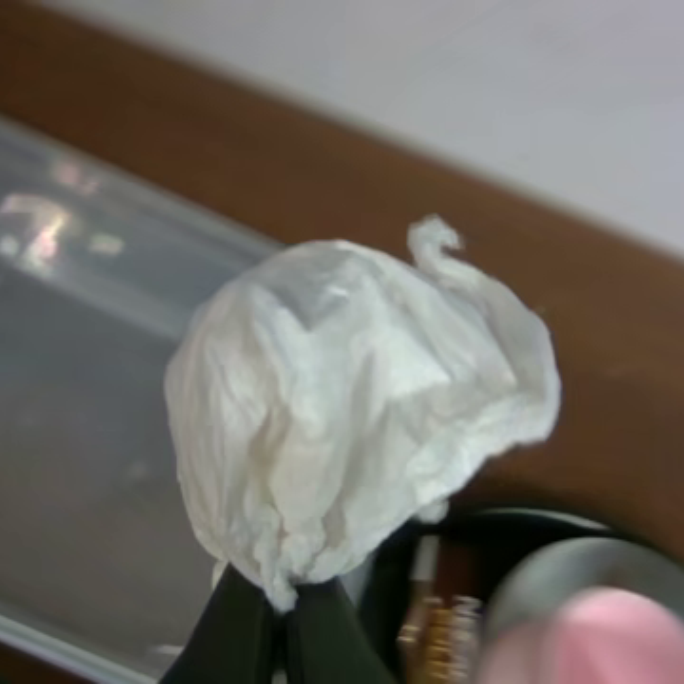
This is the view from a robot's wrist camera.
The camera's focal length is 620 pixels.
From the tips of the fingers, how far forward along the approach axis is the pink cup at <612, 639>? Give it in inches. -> 4.3
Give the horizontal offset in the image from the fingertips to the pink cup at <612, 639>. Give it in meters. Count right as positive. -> +0.141
